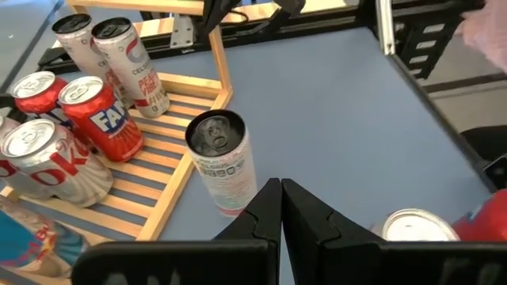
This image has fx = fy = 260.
**If y coordinates were measured upward from the bottom edge of the photo, which of the silver can at (73, 27) or the black-topped can at (217, 138) would have the smaller y?
[a] the black-topped can
[b] the silver can**
[a] the black-topped can

**If my eyes are on the red can at (97, 113) and I'm where the camera is, should I glance right or left to spot the black-topped can at (217, 138)?
[a] right
[b] left**
[a] right

**If I poke the left side of the black-topped can at (217, 138), as seen in the image, does it move closer to the silver-and-red can at (116, 39)?
[a] no
[b] yes**
[a] no

**If you pan a magnifier downward starting at the photo's top edge, which of the red can at (97, 113) or the silver can at (73, 27) does it pass over first?
[a] the red can
[b] the silver can**
[b] the silver can

**Which side edge of the image, left or right, would the silver can at (73, 27) reach if pushed sideways along the longest route out?
[a] left
[b] right**
[b] right

